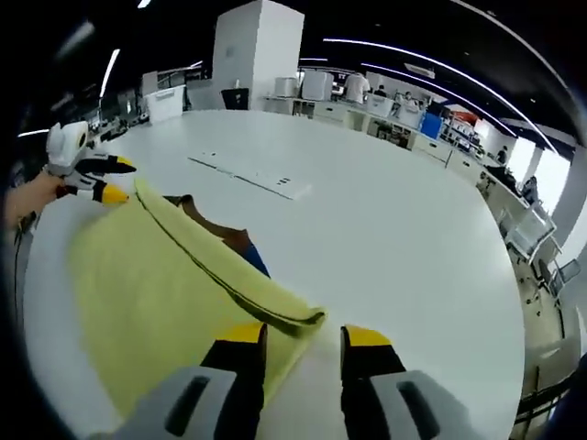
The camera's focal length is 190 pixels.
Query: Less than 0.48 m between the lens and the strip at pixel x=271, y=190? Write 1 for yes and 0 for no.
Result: 1
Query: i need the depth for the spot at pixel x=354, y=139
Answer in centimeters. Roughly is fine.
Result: 57
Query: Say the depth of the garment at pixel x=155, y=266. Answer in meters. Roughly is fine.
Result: 0.15
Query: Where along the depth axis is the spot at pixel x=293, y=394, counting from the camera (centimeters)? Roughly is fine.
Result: 10
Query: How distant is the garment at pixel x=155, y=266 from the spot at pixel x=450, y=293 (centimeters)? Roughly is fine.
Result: 32
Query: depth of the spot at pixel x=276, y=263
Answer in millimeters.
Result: 182
